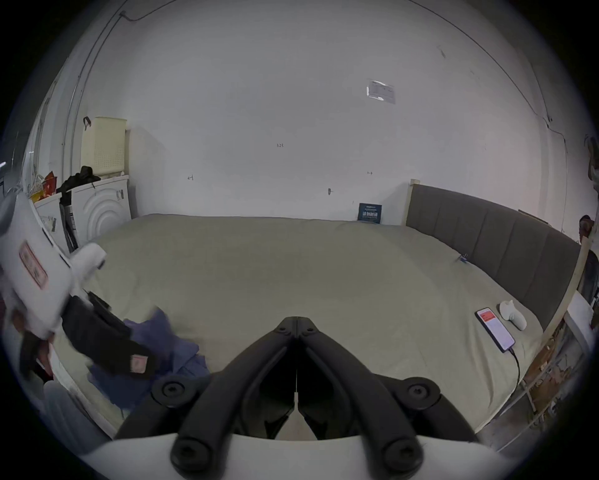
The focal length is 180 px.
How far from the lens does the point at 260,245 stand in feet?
2.225

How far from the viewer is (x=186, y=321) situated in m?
0.291

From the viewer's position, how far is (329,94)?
89.2 cm

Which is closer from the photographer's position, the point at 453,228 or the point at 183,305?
the point at 183,305

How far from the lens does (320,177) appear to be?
3.627 feet

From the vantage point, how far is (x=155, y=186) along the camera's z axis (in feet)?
3.467

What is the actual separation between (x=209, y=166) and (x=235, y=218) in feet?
1.382

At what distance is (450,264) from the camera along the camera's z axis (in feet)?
1.744

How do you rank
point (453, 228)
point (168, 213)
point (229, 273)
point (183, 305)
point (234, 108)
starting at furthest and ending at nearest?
point (168, 213) → point (234, 108) → point (453, 228) → point (229, 273) → point (183, 305)

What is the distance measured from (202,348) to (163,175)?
1356 mm

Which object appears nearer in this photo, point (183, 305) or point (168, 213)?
point (183, 305)

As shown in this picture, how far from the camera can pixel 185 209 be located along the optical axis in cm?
114.2

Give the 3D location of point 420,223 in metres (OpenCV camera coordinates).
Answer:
(0.764, -0.107, 0.946)

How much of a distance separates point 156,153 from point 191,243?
3.243 ft

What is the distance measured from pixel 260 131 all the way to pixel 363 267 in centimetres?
100.1

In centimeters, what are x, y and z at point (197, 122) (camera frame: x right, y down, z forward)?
(-70.7, -81.8, 91.6)

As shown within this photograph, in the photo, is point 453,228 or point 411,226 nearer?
point 453,228

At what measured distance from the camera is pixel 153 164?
992 mm

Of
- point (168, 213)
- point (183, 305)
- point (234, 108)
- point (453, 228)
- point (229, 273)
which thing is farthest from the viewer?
point (168, 213)

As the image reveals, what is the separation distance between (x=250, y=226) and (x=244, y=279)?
0.515 metres

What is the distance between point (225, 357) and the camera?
0.777ft

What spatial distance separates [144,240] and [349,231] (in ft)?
3.456

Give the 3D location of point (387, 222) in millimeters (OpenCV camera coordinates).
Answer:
(669, -135, 1228)
